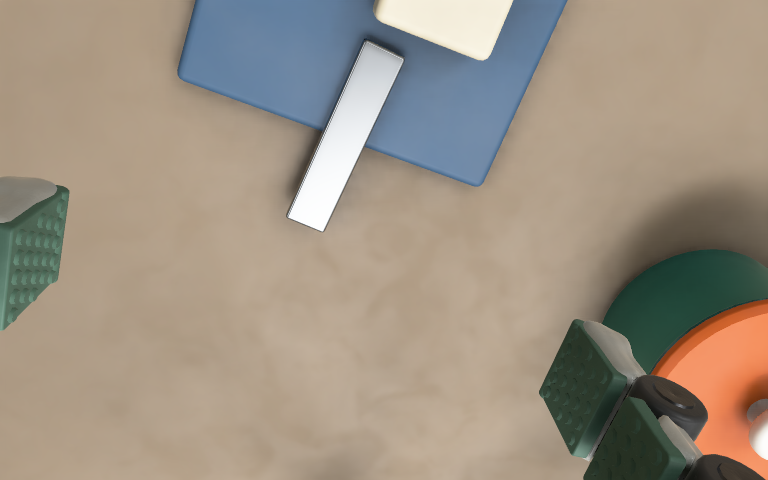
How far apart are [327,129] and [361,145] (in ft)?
0.055

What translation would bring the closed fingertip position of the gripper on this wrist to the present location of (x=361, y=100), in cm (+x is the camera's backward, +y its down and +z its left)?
(-13.5, -7.5, -0.4)

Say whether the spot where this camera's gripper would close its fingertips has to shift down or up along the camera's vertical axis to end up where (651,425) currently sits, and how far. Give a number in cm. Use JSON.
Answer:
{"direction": "down", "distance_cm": 2.1}

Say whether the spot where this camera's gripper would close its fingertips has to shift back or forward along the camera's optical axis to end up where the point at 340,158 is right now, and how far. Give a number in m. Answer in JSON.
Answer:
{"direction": "forward", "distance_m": 0.145}

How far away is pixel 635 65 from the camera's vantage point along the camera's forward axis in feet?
0.986

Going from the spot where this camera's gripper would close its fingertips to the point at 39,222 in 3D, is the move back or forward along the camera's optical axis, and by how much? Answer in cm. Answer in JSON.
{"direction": "back", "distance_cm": 2.5}

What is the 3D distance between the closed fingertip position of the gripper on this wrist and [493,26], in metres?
0.154

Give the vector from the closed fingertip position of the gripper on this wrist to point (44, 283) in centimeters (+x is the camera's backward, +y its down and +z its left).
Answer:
(1.3, -0.4, 5.8)

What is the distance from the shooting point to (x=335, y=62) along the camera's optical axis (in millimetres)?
282

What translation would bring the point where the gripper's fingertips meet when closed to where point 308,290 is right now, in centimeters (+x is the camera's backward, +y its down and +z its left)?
(-18.8, 1.3, 2.6)

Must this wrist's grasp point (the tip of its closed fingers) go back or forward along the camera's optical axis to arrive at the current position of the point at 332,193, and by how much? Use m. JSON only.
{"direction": "forward", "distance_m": 0.151}

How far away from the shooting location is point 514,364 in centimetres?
36.2

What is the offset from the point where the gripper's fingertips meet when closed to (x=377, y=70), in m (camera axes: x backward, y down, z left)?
(-0.130, -0.087, -0.011)

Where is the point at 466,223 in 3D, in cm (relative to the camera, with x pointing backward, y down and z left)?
(-32.7, -0.8, -4.2)

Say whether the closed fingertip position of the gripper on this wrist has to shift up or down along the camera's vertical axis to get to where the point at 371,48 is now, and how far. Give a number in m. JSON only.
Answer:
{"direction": "up", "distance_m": 0.095}

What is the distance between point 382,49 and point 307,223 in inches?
3.42

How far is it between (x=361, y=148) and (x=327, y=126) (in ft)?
0.060

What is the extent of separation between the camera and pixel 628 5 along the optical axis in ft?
0.951

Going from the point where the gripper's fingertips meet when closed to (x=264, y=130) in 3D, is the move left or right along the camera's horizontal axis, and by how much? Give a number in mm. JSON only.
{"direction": "left", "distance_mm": 43}

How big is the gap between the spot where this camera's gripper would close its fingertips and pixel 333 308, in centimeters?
19.5
